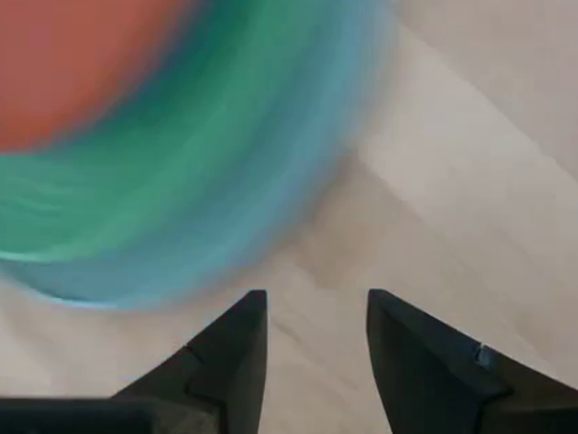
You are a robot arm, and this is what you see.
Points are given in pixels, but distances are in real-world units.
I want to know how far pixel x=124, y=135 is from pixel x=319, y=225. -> 95 mm
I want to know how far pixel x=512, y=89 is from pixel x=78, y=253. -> 171 mm
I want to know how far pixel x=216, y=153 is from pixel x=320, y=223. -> 51 mm
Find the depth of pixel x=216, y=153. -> 164 mm
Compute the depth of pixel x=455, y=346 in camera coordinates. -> 74 mm
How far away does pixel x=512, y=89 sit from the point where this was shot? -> 162 mm
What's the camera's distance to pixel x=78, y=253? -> 166 mm
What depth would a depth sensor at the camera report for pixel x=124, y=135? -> 195 mm
